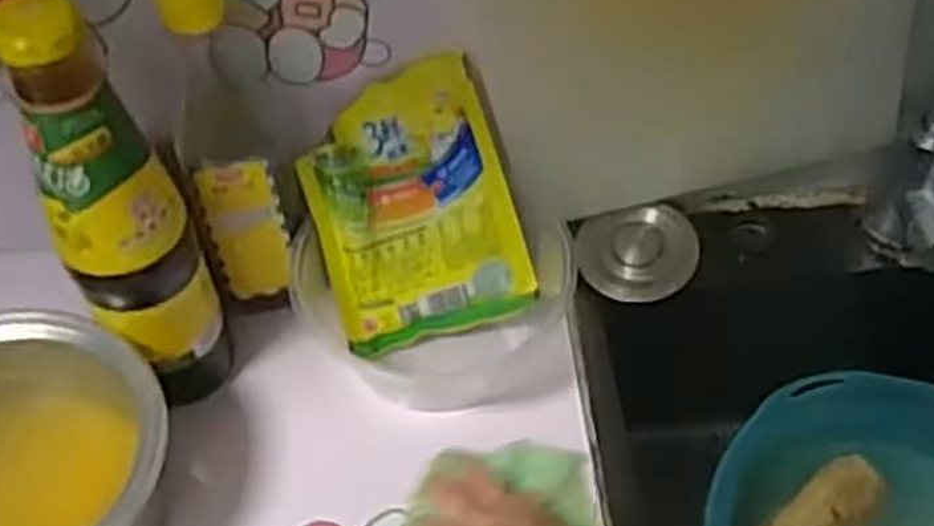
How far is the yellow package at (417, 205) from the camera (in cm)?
62.8
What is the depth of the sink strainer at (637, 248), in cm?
70.1
